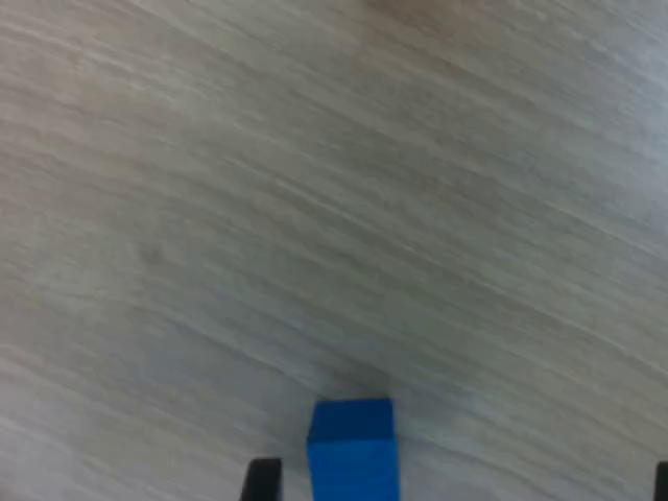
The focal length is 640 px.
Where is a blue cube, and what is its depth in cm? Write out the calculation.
Location: (353, 464)
Endpoints: (308, 453), (396, 449)
Size in pixels = √((396 - 308)² + (453 - 449)²) = 88 px
True size ≈ 2.5 cm
Distance = focal length · true size / size in pixels = 640 · 2.5 / 88 = 18.2 cm
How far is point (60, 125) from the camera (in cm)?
18.9
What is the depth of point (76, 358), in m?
0.21
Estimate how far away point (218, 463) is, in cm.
21.6
